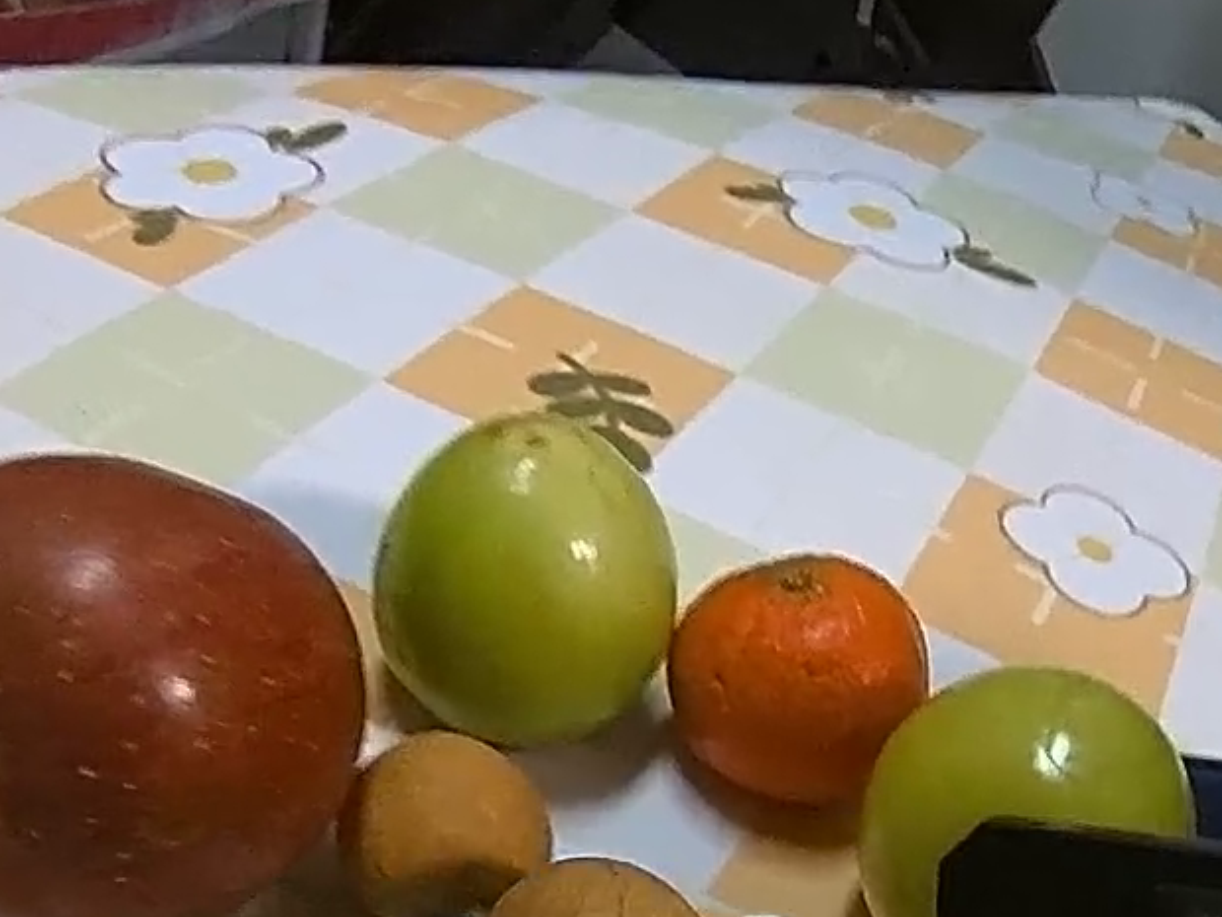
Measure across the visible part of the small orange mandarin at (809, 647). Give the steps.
True span ≈ 4.0 cm
Endpoints: (725, 789), (860, 562)
Span in pixels = sqrt((860 - 725)^2 + (789 - 562)^2) = 264 px
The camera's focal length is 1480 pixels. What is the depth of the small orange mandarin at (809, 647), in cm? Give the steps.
Distance from the camera = focal length * true span / span in pixels = 1480 * 4.0 / 264 = 22.4 cm
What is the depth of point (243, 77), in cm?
39.7
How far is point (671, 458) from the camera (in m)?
0.291
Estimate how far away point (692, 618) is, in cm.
22.0
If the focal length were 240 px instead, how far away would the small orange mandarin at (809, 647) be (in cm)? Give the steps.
Distance from the camera = focal length * true span / span in pixels = 240 * 4.0 / 264 = 3.6 cm
